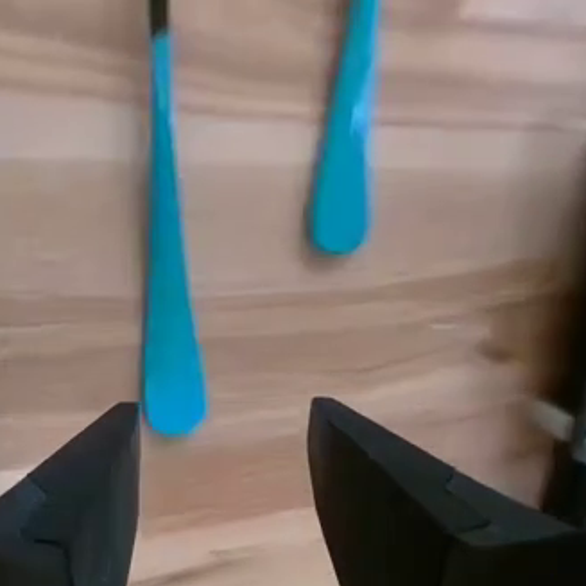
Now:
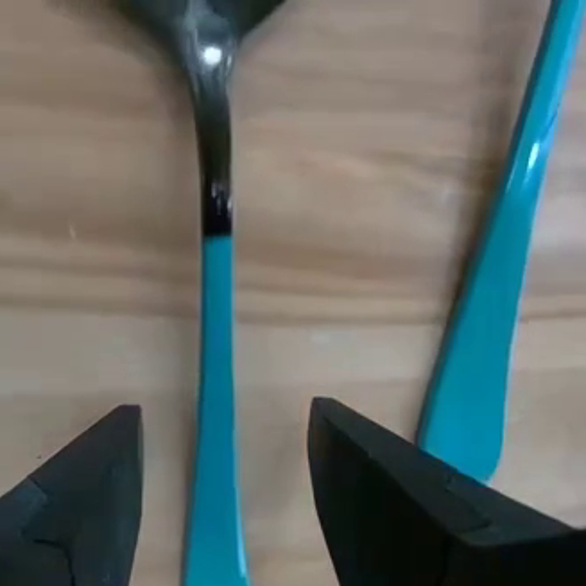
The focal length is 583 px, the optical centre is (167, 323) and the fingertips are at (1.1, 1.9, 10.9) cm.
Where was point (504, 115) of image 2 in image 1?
out of view
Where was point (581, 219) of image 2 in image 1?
[409, 49]
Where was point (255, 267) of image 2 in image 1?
[185, 69]
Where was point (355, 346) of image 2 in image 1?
[257, 137]
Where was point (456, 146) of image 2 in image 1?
out of view
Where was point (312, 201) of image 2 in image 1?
[223, 19]
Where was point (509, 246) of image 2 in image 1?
[360, 58]
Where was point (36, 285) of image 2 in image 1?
[31, 68]
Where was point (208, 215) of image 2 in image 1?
[154, 13]
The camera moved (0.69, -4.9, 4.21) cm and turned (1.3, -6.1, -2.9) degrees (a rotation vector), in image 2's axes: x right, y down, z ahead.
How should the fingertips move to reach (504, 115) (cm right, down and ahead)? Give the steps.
In image 1: out of view, so can't triangulate
Depth by eye ≈ 10.2 cm
Right of the camera = (x − centre x) × depth ÷ focal length = (504 − 167) × 10.2 ÷ 583 = 5.9 cm
Down from the camera = (y − centre y) × depth ÷ focal length = (115 − 323) × 10.2 ÷ 583 = -3.6 cm
Offset = (right, down, depth) − fingertips = (5.9, -3.6, 10.2) − (1.1, 1.9, 10.9) = (4.8, -5.5, -0.7) cm
Between the fingers? no
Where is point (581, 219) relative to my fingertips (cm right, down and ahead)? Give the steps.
In image 1: (409, 49)
Lens distortion: small
With the camera's turn undone = (409, 49) rotated by (-1.3, 6.1, 2.9) degrees = (497, 66)
Shift in y = 66 − 219 = -153 px
Pixels from centre = 66 − 323 = -257 px
Depth = (focal length × move down − pixels from centre × move ahead) ÷ shift = (583 × (-4.9) − (-257) × 4.21) ÷ (-153) = (-2856.7 − (-1081.97)) ÷ (-153) = -1774.73 ÷ (-153) = 11.6 cm
Right of the camera ≈ 8.4 cm
Down from the camera ≈ -2.1 cm
Offset = (right, down, depth) − fingertips = (8.4, -2.1, 11.6) − (1.1, 1.9, 10.9) = (7.3, -4.0, 0.7) cm
Between the fingers? no
